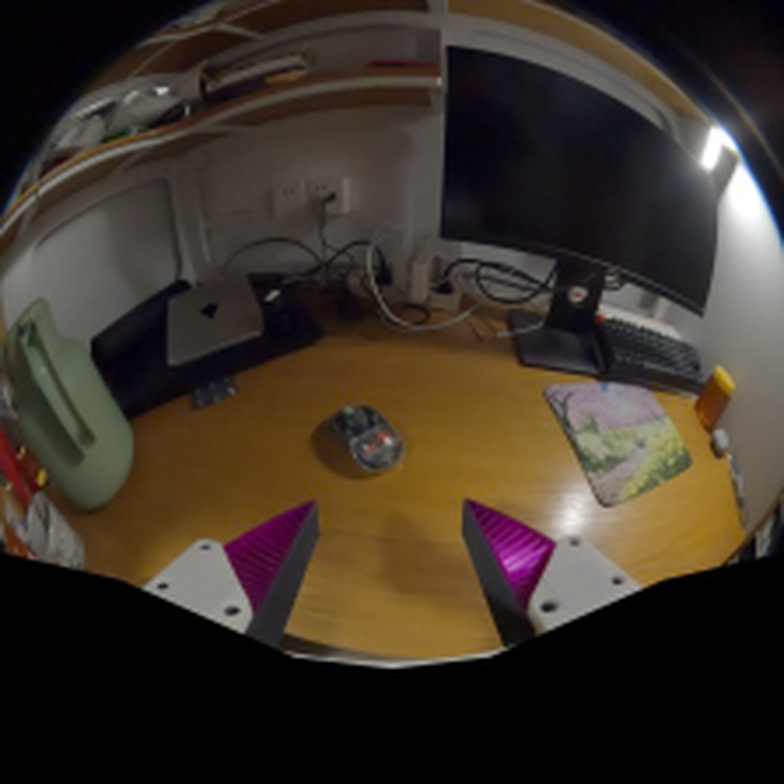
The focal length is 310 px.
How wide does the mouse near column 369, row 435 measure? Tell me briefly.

The width across the mouse near column 369, row 435 works out to 5.0cm.

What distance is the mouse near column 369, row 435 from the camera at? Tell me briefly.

The camera is separated from the mouse near column 369, row 435 by 32.3cm.

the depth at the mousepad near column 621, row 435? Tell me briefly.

Measured from the camera, the mousepad near column 621, row 435 is 35.4cm away.

